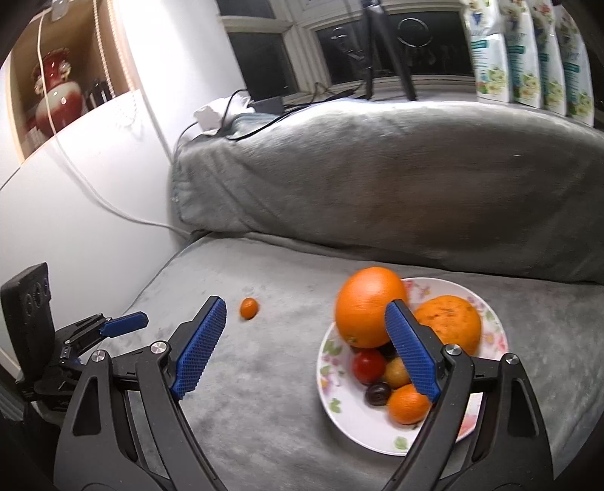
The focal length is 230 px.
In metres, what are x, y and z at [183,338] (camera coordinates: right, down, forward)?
(-0.047, 0.039, 0.076)

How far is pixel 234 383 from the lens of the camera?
0.716 ft

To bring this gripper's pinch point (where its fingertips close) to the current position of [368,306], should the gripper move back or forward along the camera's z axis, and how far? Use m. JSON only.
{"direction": "forward", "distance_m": 0.040}

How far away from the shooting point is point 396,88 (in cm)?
74.7

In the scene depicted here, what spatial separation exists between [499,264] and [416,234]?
121mm

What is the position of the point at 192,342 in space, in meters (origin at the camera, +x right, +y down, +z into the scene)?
(-0.042, 0.040, 0.075)

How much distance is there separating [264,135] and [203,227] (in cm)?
26.5

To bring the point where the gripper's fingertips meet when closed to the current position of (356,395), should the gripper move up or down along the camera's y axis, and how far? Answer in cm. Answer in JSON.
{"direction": "down", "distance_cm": 10.2}

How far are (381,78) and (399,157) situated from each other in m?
0.858

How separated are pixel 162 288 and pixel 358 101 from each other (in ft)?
1.523

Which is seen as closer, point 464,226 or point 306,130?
point 464,226

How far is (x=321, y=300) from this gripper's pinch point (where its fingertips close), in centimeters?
16.1

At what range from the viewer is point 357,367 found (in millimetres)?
177

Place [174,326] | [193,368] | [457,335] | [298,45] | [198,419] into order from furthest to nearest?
1. [298,45]
2. [174,326]
3. [198,419]
4. [457,335]
5. [193,368]

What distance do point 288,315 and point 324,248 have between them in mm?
122

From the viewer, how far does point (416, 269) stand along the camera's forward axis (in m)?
0.273

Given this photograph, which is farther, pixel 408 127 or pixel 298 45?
pixel 298 45

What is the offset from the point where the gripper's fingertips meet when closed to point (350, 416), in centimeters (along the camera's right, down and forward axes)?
(3.7, 10.9, 1.7)

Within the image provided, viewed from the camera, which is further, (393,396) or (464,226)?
(464,226)

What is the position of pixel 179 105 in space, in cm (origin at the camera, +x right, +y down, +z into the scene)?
(-29.0, -31.0, 42.2)

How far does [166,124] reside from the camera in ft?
1.339

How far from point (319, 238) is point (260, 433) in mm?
267

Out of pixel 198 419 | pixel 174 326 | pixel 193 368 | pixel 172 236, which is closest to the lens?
pixel 193 368

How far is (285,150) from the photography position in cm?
26.2

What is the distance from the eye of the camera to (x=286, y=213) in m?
0.333

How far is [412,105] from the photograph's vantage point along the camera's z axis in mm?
183

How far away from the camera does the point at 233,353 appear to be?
253 mm
